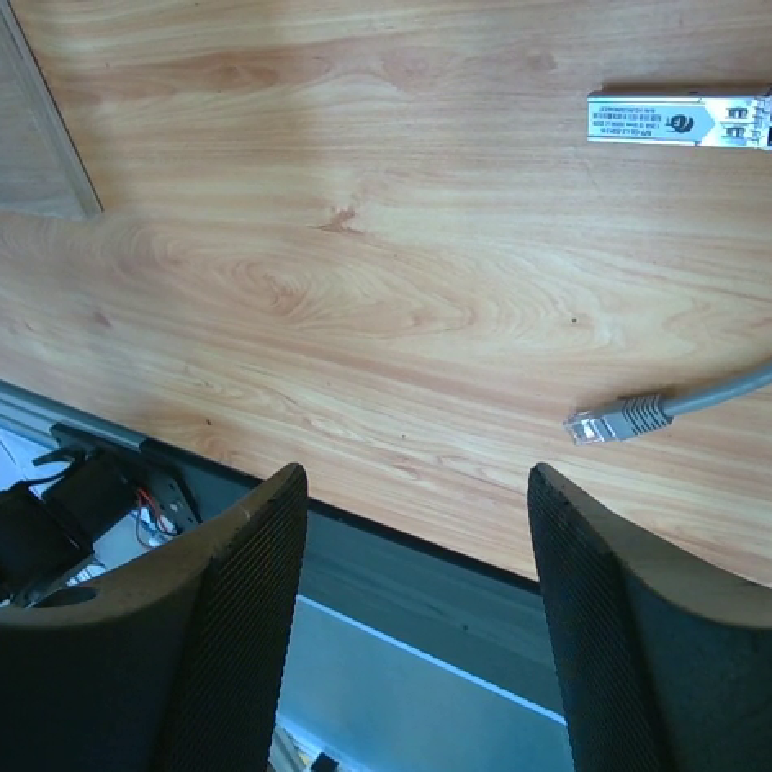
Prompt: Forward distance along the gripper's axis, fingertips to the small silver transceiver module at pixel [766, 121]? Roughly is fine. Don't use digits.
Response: three inches

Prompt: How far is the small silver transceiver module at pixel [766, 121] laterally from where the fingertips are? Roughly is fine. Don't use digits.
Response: right three inches

